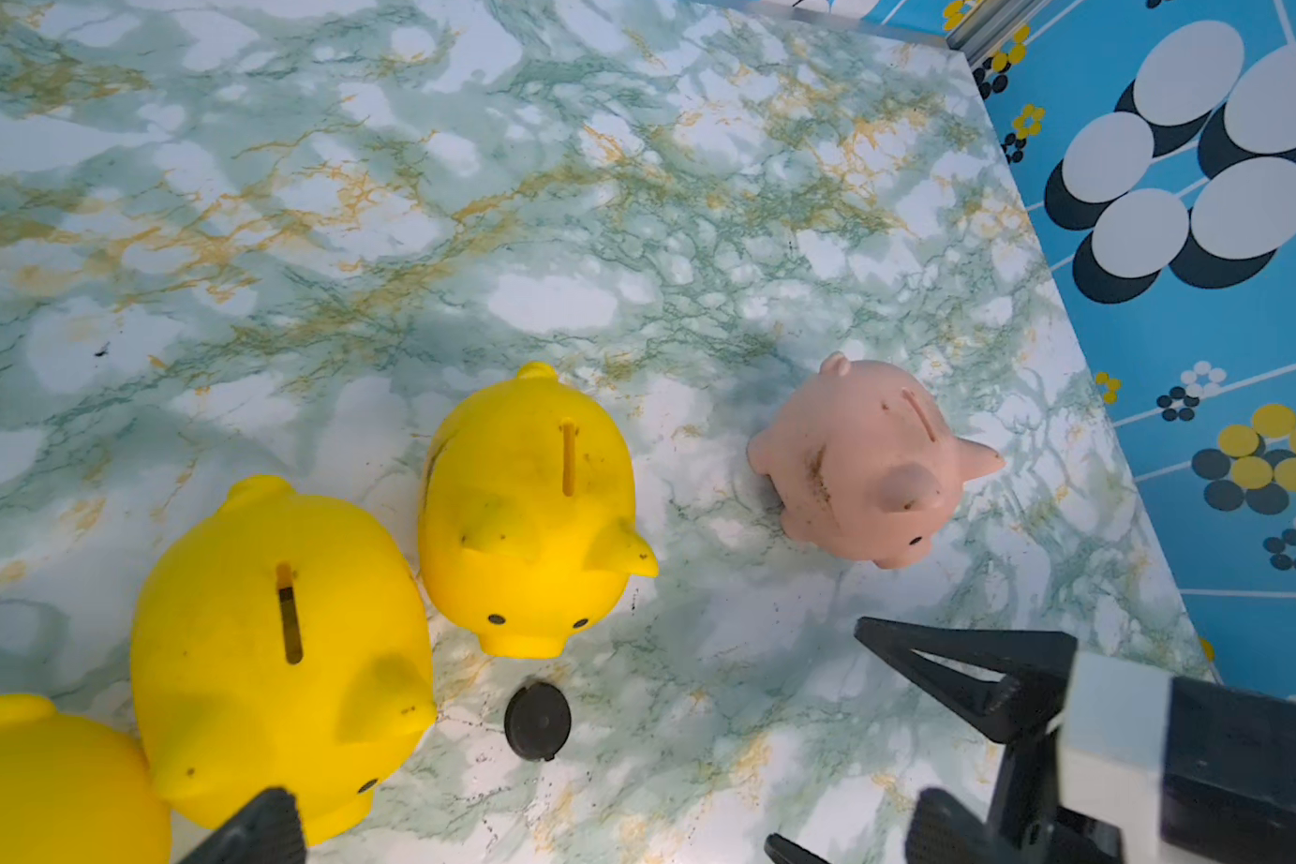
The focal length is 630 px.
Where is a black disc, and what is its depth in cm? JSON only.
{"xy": [540, 720], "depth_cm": 32.4}
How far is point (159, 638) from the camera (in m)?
0.202
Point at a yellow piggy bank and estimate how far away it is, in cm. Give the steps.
Position in the image: (534, 552)
Endpoints: (447, 418), (606, 613)
Size in pixels = sqrt((606 - 447)^2 + (613 - 418)^2) = 252 px
Physical size: about 10.5 cm
Depth = focal length * physical size / size in pixels = 630 * 10.5 / 252 = 26.2 cm
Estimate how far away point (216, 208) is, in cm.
32.8
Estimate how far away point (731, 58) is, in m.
0.523
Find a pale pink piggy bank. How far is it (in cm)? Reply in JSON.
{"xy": [865, 462], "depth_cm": 34.5}
